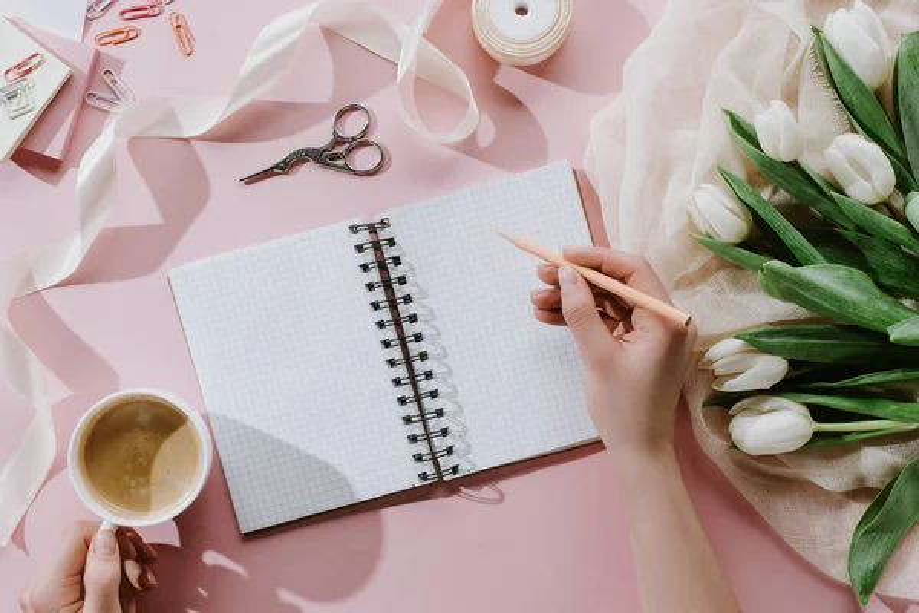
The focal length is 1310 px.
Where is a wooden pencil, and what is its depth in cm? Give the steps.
Location: (604, 281)
Opposite edges: (498, 232), (691, 322)
Span in pixels = sqrt((691 - 498)**2 + (322 - 232)**2) = 213 px
Real span ~ 14.0 cm
Distance = focal length * real span / span in pixels = 1310 * 14.0 / 213 = 86.1 cm
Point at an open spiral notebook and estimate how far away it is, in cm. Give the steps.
Location: (385, 350)
Opposite edges: (210, 417), (590, 239)
Span in pixels = sqrt((590 - 210)**2 + (417 - 239)**2) = 420 px
Real span ~ 31.8 cm
Distance = focal length * real span / span in pixels = 1310 * 31.8 / 420 = 99.2 cm
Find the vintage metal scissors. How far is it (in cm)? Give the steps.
Location: (330, 150)
Opposite edges: (239, 181), (376, 141)
Span in pixels = sqrt((376 - 239)**2 + (181 - 141)**2) = 143 px
Real span ~ 10.9 cm
Distance = focal length * real span / span in pixels = 1310 * 10.9 / 143 = 99.9 cm
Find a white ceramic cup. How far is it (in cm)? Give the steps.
Location: (161, 512)
Opposite edges: (72, 481), (209, 434)
Span in pixels = sqrt((209 - 72)**2 + (481 - 434)**2) = 145 px
Real span ~ 10.1 cm
Distance = focal length * real span / span in pixels = 1310 * 10.1 / 145 = 91.2 cm
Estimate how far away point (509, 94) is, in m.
1.012
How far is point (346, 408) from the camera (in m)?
0.993
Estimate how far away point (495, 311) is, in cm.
99.6
